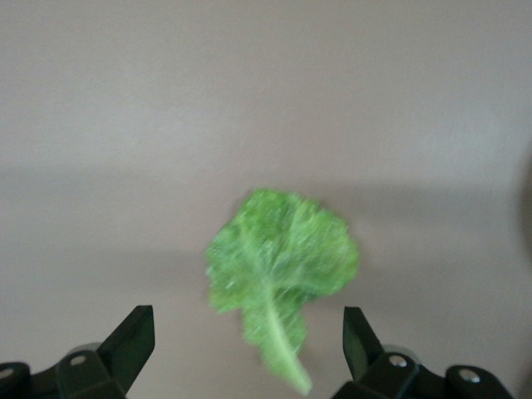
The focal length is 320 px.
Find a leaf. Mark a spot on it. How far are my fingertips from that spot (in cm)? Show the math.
Where the fingertips would meet: at (248, 324), depth ≈ 16.4 cm
Leaf: at (285, 253), depth ≈ 27.2 cm
Ahead = object depth - fingertip depth = 27.2 - 16.4 = 10.8 cm
Right of the fingertips ≈ 2.5 cm
Down from the fingertips ≈ -1.9 cm
Distance = √(ahead² + right² + down²) = √(10.8² + 2.5² + (-1.9)²) = 11.2 cm
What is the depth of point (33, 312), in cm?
30.2
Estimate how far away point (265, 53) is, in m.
0.265
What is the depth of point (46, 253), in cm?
29.4
